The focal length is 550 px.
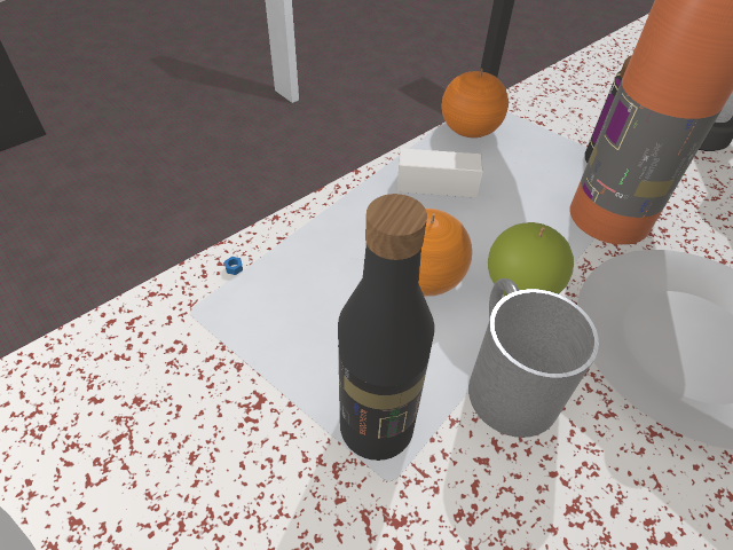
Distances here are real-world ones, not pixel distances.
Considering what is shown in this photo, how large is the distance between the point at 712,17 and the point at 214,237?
1.387 meters

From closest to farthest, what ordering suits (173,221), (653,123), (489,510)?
(489,510), (653,123), (173,221)

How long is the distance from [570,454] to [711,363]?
0.547 feet

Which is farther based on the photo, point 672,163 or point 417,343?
point 672,163

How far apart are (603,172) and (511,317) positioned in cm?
20.9

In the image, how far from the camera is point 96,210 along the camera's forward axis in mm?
1666

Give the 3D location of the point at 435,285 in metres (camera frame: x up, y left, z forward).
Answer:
(-0.010, -0.062, 0.491)

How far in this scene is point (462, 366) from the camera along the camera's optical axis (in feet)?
1.584

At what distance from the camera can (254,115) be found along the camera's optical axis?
6.617ft

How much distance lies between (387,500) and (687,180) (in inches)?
20.86

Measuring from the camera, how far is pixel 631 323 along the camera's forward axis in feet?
1.685

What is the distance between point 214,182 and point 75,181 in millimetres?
441

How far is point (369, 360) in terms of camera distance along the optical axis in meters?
0.321

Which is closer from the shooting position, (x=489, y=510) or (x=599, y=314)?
(x=489, y=510)

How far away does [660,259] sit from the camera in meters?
0.556

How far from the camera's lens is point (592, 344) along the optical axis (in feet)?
1.287

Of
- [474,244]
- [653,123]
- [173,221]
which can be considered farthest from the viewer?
[173,221]

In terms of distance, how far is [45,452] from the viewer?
0.423 meters

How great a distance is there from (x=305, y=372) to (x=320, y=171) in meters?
1.412

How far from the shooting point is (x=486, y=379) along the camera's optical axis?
1.370 feet

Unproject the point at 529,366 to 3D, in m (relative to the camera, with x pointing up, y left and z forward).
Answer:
(-0.080, -0.143, 0.480)

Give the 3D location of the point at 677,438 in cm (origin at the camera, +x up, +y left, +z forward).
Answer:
(-13.2, -25.2, 44.5)
